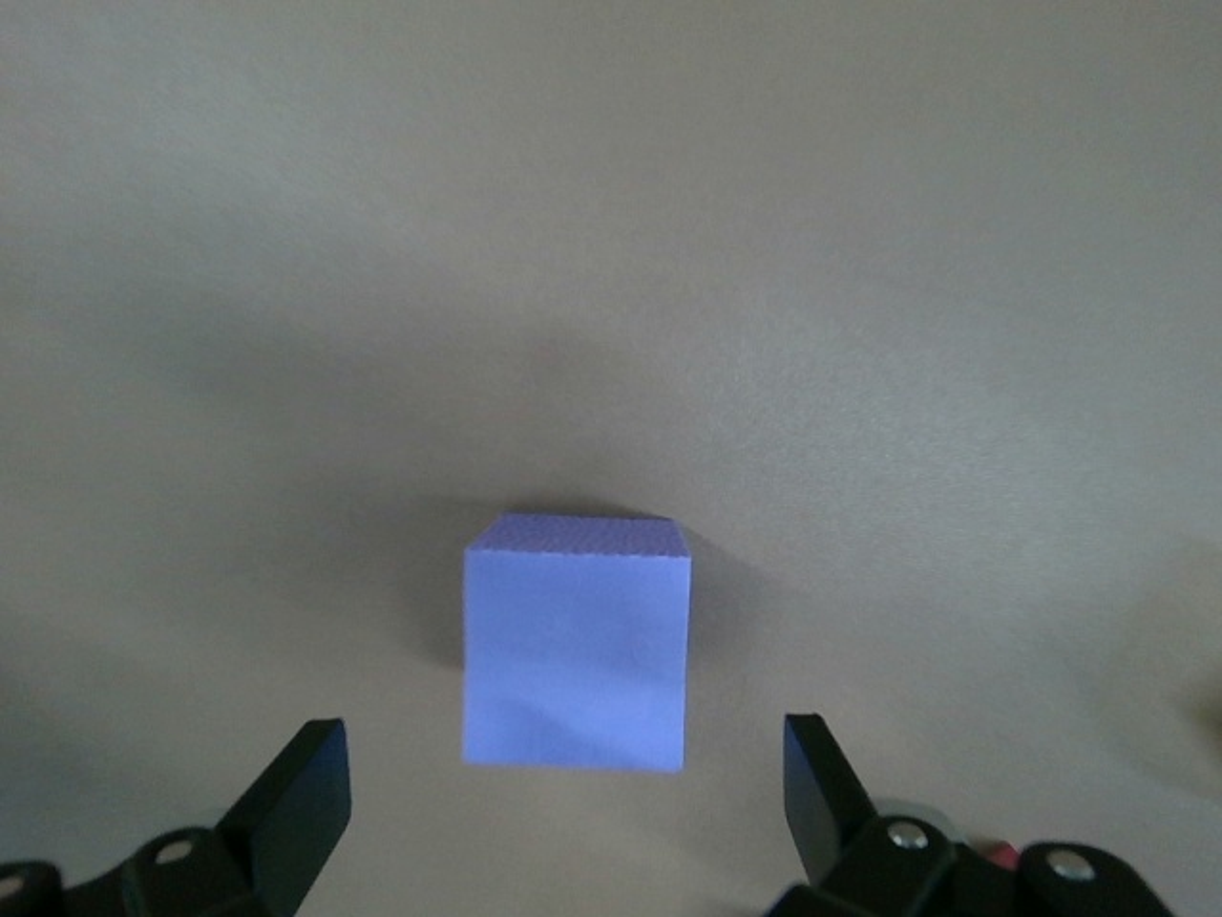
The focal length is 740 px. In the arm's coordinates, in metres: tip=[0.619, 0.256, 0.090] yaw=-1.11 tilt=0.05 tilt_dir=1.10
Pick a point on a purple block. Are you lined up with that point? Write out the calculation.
Purple block: at (575, 597)
Where the gripper would land: (576, 682)
Gap right in the picture ≈ 0.000 m
Gap up in the picture ≈ 0.022 m
Picture right, in the arm's axes = (cos(yaw), sin(yaw)) = (cos(-1.11), sin(-1.11)) = (0.445, -0.896)
Picture up, in the arm's axes = (-sin(yaw), cos(yaw)) = (0.896, 0.445)
Move = gap right * picture right + gap up * picture up = 0.000 * (0.445, -0.896) + 0.022 * (0.896, 0.445) = (0.020, 0.010) m
New position = tip + move = (0.619, 0.256) + (0.020, 0.010) = (0.639, 0.266) m
Length of the move = sqrt(0.020^2 + 0.010^2) = 0.022 m
Lined up (within 0.02 m)? 0.022 >= 0.02, so no
